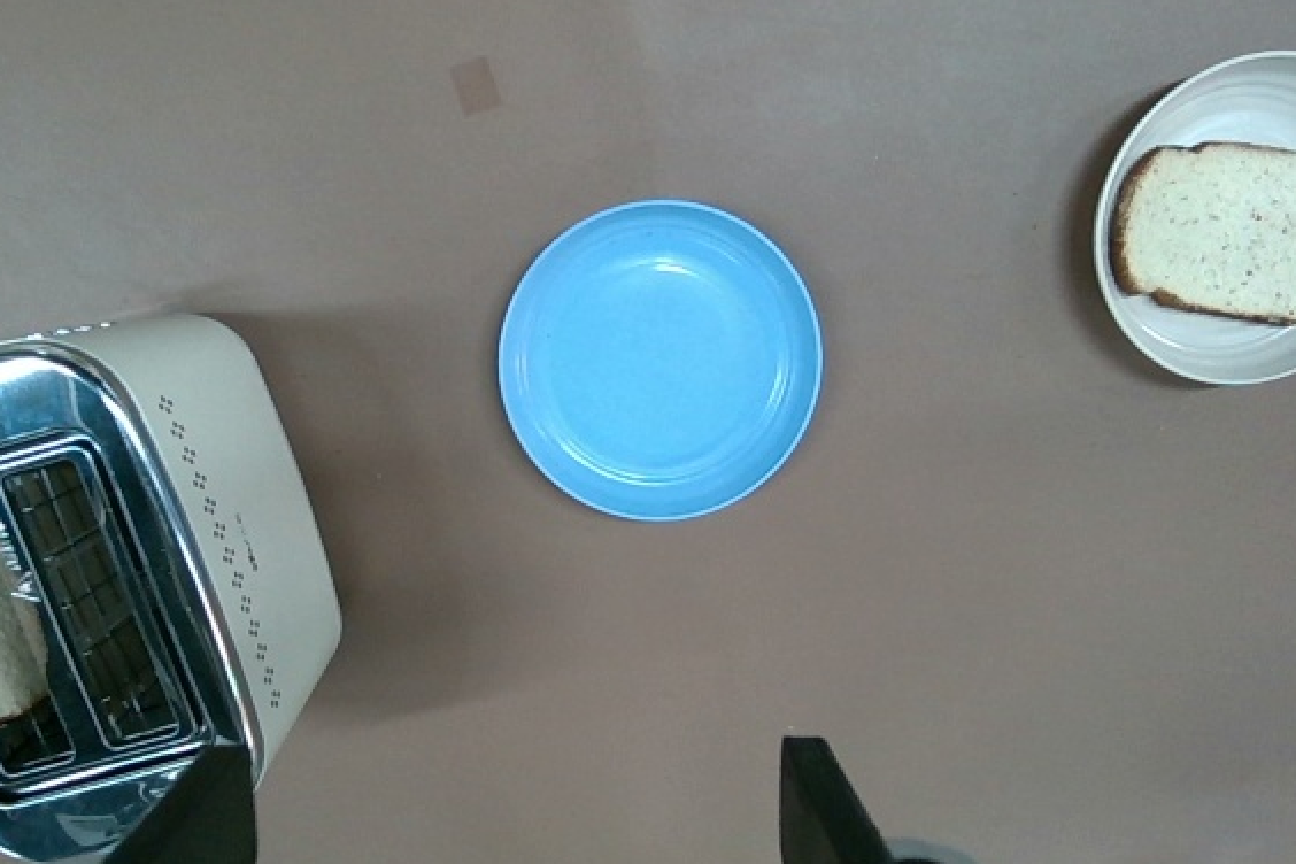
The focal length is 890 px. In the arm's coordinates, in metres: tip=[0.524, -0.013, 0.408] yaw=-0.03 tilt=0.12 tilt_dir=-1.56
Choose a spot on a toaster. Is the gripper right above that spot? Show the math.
Toaster: pixel (251, 527)
Spot straight below the gripper: (559, 388)
Offset right in the image ≈ -0.162 m
Offset up in the image ≈ -0.053 m
Image right, in the arm's axes = (cos(yaw), sin(yaw)) = (cos(-0.03), sin(-0.03)) = (1.000, -0.030)
Image up, in the arm's axes = (-sin(yaw), cos(yaw)) = (0.030, 1.000)
Move = offset right × image right + offset up × image up = -0.162 × (1.000, -0.030) + (-0.053) × (0.030, 1.000) = (-0.164, -0.048) m
New position = tip + move = (0.524, -0.013) + (-0.164, -0.048) = (0.360, -0.061) m
Length of the move = √((-0.164)² + (-0.048)²) = 0.171 m
Lined up (within 0.02 m)? 0.171 ≥ 0.02, so no
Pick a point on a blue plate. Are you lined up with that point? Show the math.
Blue plate: pixel (660, 357)
Spot straight below the gripper: (559, 388)
Offset right in the image ≈ 0.063 m
Offset up in the image ≈ 0.019 m
Image right, in the arm's axes = (cos(yaw), sin(yaw)) = (cos(-0.03), sin(-0.03)) = (1.000, -0.030)
Image up, in the arm's axes = (-sin(yaw), cos(yaw)) = (0.030, 1.000)
Move = offset right × image right + offset up × image up = 0.063 × (1.000, -0.030) + 0.019 × (0.030, 1.000) = (0.064, 0.017) m
New position = tip + move = (0.524, -0.013) + (0.064, 0.017) = (0.588, 0.004) m
Length of the move = √(0.064² + 0.017²) = 0.066 m
Lined up (within 0.02 m)? 0.066 ≥ 0.02, so no
